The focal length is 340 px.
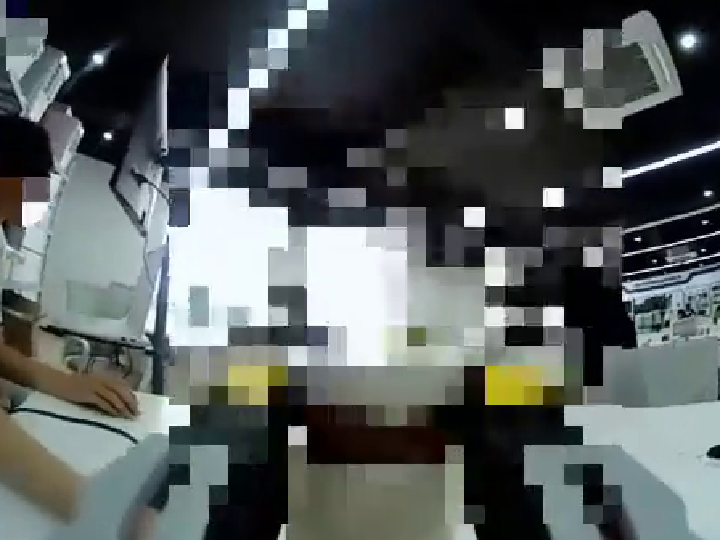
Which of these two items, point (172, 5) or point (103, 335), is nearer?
point (103, 335)

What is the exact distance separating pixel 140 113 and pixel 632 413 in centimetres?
129.4

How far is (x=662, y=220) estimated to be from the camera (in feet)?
12.665

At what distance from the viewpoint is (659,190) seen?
10.652 feet

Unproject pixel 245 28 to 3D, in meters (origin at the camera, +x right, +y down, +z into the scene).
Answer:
(-0.897, -1.763, 1.962)

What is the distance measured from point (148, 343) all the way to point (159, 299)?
0.138 metres

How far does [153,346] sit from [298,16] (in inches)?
72.37

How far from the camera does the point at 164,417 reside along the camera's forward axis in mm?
504

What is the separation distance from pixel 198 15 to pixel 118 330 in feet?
7.904

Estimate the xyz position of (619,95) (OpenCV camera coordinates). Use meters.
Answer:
(1.943, -1.205, 1.723)

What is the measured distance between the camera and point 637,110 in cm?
180.0

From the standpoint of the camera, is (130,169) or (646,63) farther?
(646,63)

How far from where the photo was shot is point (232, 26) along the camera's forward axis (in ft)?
6.359

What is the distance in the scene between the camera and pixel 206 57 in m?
2.239

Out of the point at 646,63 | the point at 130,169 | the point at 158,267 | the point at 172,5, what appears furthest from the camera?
the point at 172,5

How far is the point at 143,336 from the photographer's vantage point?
69.0cm

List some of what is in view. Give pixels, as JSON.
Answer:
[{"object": "brown-banded cup lid", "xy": [372, 437]}, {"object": "white cup", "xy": [372, 531]}]

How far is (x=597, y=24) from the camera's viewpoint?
1458 millimetres
